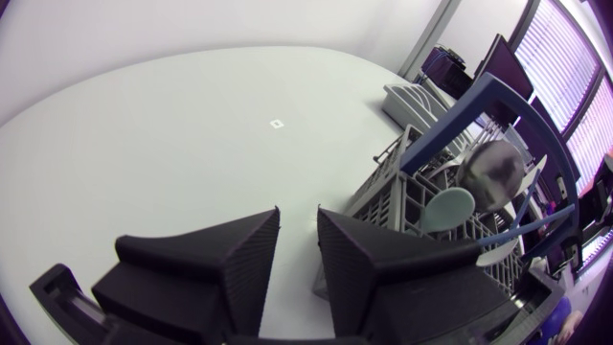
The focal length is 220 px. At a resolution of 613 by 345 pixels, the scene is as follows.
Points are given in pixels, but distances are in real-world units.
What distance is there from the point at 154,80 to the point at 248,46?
0.288 metres

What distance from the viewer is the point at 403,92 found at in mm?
485

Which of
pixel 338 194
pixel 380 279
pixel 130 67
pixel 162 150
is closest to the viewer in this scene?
pixel 380 279

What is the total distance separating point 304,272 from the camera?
0.185 metres

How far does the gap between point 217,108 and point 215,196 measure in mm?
143

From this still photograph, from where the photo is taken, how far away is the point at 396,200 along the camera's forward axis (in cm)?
13.4

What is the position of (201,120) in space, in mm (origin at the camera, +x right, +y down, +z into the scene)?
(-128, -48, 268)

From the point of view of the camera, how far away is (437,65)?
105.1 cm

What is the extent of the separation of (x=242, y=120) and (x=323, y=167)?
0.423 ft

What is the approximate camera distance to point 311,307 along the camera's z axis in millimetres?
163

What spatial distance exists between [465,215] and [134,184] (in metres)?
0.302

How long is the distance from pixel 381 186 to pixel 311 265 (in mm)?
102

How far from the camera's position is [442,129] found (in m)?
0.121

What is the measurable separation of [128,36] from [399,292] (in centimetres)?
47.4

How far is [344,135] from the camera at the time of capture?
0.352 metres

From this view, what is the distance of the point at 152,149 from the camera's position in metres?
0.213

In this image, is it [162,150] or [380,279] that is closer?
[380,279]

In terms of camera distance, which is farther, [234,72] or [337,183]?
[234,72]

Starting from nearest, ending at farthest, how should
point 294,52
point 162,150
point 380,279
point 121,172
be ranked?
point 380,279 < point 121,172 < point 162,150 < point 294,52

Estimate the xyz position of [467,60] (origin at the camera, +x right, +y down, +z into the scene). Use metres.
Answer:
(1.529, -0.856, 1.356)

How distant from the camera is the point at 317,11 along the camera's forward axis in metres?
0.554

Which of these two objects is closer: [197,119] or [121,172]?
[121,172]

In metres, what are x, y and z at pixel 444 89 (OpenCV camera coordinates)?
(0.927, -0.419, 1.090)
